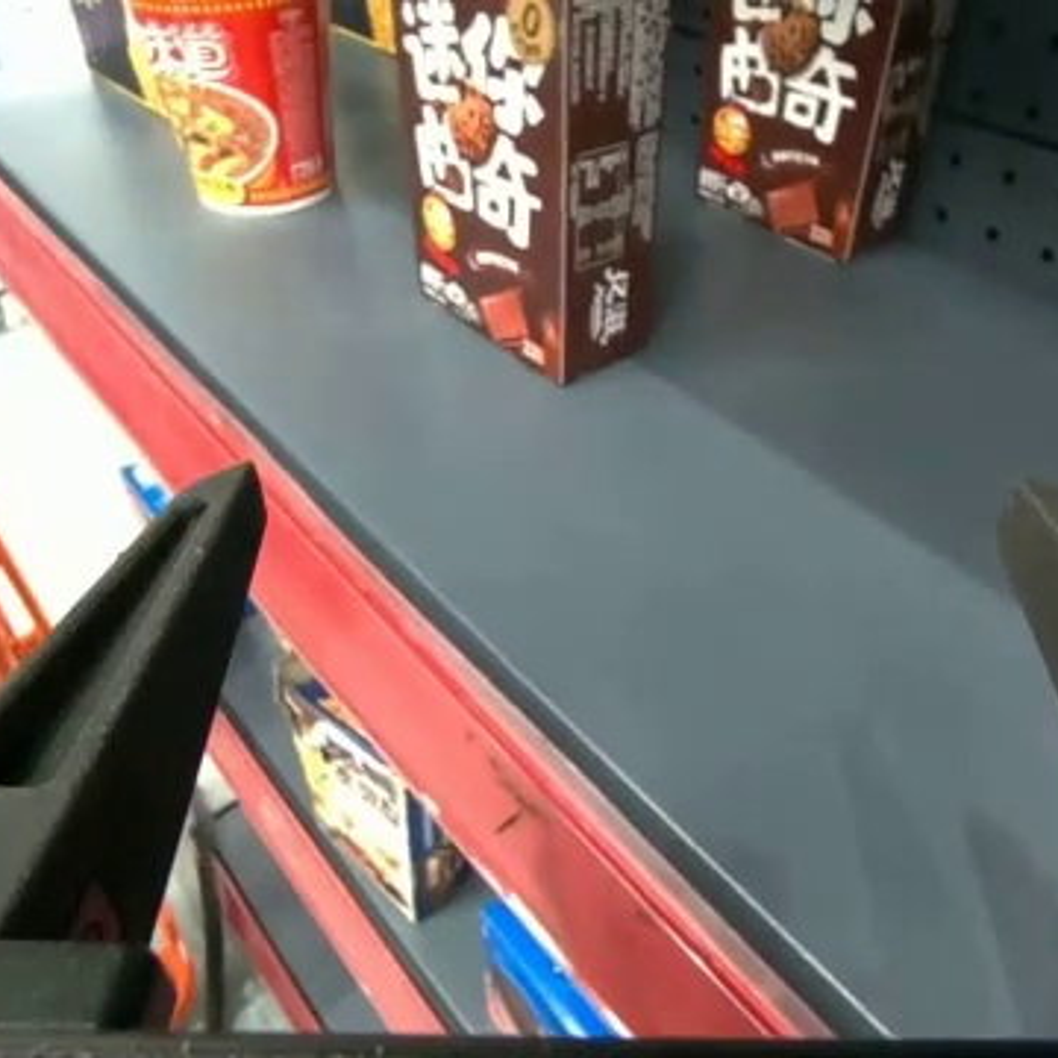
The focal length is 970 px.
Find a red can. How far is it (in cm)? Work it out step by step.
Pixel: (236, 60)
Opposite edges: (160, 108), (328, 102)
Apparent size = sqrt((328 - 160)^2 + (108 - 102)^2) = 168 px
Real size ≈ 7.4 cm
Distance from the camera = focal length * real size / apparent size = 970 * 7.4 / 168 = 42.7 cm
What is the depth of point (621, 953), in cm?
24.0
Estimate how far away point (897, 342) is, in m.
0.39
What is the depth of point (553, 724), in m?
0.26
